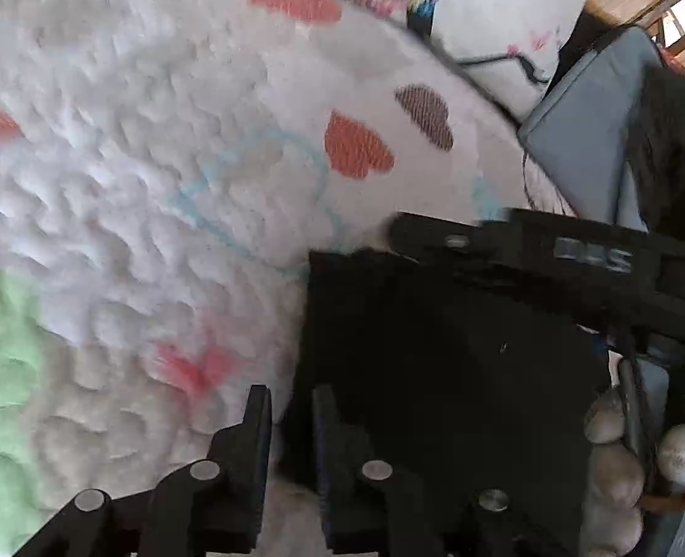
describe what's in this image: A wrist-camera view of black gripper jaws over a black cloth-like item on a white quilted fabric with colored hearts, with another black mechanical arm at the right and a grey object behind it.
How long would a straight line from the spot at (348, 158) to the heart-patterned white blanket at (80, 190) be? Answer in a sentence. distance from the spot at (348, 158) to the heart-patterned white blanket at (80, 190) is roughly 16.3 centimeters
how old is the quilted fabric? Can't tell its age from a photo.
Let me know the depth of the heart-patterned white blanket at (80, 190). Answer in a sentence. Seen from the camera, the heart-patterned white blanket at (80, 190) lies at a depth of 12.8 centimeters.
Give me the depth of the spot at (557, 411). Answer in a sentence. In camera coordinates, the spot at (557, 411) has a depth of 25.4 centimeters.
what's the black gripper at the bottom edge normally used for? It's normally used for grasping and picking up objects.
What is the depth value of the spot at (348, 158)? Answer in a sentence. The distance between the lens and the spot at (348, 158) is 23.9 centimeters.
